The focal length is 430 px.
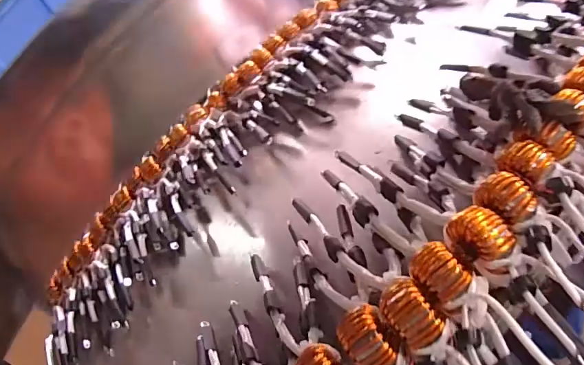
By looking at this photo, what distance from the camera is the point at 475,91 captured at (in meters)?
0.489

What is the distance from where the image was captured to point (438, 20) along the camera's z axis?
2.699 feet

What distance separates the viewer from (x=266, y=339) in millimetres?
505

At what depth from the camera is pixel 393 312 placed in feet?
1.161

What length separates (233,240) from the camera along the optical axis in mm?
720

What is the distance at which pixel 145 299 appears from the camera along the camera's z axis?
738mm

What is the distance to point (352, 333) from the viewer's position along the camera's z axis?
35.6 centimetres
